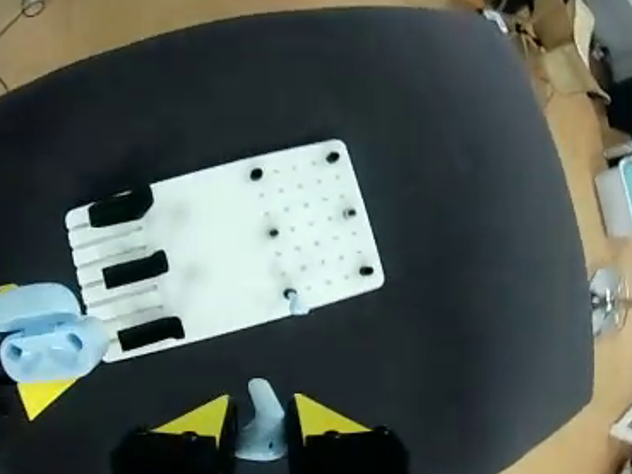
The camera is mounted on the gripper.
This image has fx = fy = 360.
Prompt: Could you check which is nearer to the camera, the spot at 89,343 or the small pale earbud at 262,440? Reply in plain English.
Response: Of the two, the spot at 89,343 and the small pale earbud at 262,440, the one nearest the camera is the small pale earbud at 262,440.

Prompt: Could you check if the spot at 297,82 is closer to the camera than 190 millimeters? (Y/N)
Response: N

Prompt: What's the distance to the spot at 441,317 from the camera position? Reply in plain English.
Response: The z-distance from the camera to the spot at 441,317 is 384 millimeters.

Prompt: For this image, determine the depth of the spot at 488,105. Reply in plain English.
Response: The distance between the lens and the spot at 488,105 is 438 millimeters.

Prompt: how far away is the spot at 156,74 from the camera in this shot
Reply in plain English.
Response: The spot at 156,74 sits 343 millimeters from the camera.

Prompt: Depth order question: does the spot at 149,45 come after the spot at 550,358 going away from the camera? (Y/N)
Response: N

